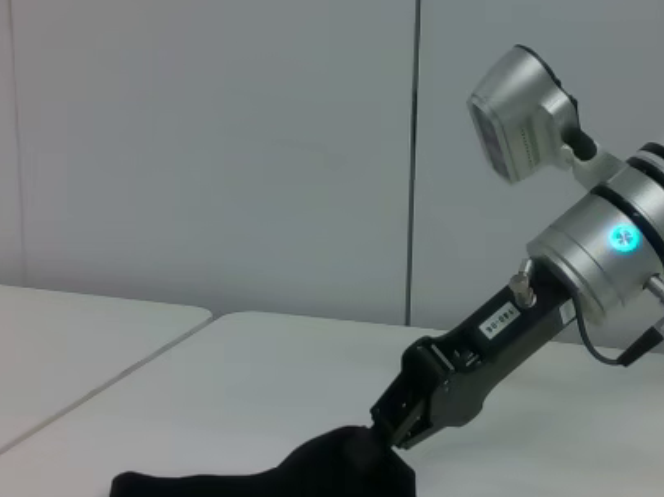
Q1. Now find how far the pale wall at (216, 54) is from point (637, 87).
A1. ~13.6 inches

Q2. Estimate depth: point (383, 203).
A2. ~33.2 inches

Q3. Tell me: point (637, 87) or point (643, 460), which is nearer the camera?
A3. Point (643, 460)

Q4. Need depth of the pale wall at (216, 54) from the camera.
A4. ~33.6 inches

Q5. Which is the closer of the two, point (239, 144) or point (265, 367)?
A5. Point (265, 367)

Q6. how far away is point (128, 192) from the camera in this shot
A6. ~35.4 inches

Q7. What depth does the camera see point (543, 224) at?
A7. ~32.1 inches

